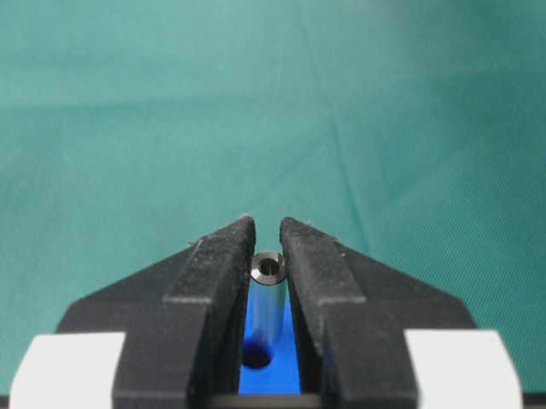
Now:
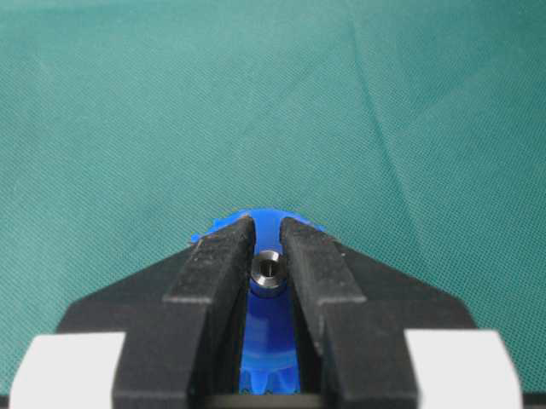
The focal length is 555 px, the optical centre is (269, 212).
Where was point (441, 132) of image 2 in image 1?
[411, 218]
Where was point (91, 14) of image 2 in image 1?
[109, 111]
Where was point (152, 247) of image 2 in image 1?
hidden
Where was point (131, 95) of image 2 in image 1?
[143, 183]
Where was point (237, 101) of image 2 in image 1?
[234, 189]
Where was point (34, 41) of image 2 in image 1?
[60, 135]
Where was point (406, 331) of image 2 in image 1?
on the gripper
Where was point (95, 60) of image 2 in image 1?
[112, 152]
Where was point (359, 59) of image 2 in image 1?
[341, 152]
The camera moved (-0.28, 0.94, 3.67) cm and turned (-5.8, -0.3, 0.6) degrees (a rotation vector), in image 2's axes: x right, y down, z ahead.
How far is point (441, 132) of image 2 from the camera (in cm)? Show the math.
Match in image 1: (411, 218)
Lens distortion: small
Without the rotation = (411, 218) rotated by (5.8, 0.3, -0.6) degrees = (414, 160)
Disparity in y = 160 - 132 = 28 px
Pixels from centre = 160 - 212 = -52 px
Depth = (focal length · move down - pixels from centre · move ahead) / disparity = (555 · 0.94 - (-52) · 3.67) / 28 = (521.7 - (-190.84)) / 28 = 712.54 / 28 = 25.4 cm
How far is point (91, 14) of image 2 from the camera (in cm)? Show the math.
Match in image 1: (109, 111)
Lens distortion: small
Without the rotation = (109, 111) rotated by (5.8, 0.3, -0.6) degrees = (107, 54)
Disparity in y = 54 - 14 = 40 px
Pixels from centre = 54 - 212 = -158 px
Depth = (focal length · move down - pixels from centre · move ahead) / disparity = (555 · 0.94 - (-158) · 3.67) / 40 = (521.7 - (-579.86)) / 40 = 1101.56 / 40 = 27.5 cm
